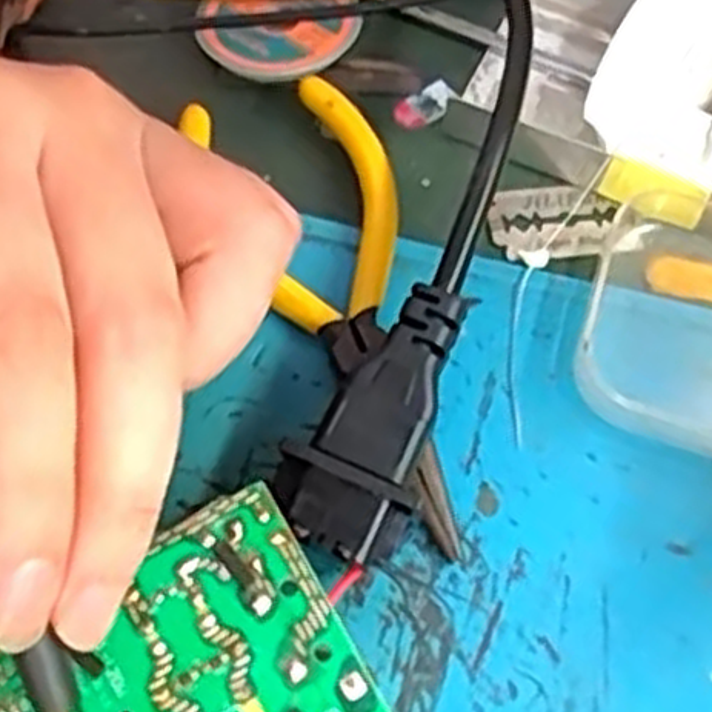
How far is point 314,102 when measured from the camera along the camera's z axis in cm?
28.4

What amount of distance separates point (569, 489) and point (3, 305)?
0.441 ft

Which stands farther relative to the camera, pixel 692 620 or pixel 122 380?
pixel 692 620

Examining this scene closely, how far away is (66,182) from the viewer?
0.186 metres

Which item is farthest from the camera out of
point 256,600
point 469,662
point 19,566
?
point 469,662

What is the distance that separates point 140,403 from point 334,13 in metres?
0.157

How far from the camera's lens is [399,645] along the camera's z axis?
229 millimetres

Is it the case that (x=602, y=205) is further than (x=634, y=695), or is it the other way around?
(x=602, y=205)

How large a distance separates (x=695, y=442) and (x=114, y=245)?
5.64 inches

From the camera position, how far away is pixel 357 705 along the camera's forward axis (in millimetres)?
200

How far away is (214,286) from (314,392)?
0.067 metres

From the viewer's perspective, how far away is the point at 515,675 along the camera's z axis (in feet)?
0.746

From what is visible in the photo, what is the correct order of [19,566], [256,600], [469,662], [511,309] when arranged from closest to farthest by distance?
[19,566], [256,600], [469,662], [511,309]

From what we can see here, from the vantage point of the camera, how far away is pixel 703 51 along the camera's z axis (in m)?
0.297

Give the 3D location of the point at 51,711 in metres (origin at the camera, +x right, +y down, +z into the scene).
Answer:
(-0.050, 0.058, 0.184)

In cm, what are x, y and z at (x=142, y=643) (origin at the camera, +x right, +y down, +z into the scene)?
(-3.9, 5.2, 20.2)

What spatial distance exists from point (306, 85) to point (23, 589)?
0.162 meters

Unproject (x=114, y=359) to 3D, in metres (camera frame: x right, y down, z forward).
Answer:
(-0.039, 0.000, 0.177)

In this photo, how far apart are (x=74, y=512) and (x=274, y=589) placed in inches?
1.88

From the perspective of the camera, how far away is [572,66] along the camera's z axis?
1.001ft

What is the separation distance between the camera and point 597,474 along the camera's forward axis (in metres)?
0.249

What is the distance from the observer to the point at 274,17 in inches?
11.68
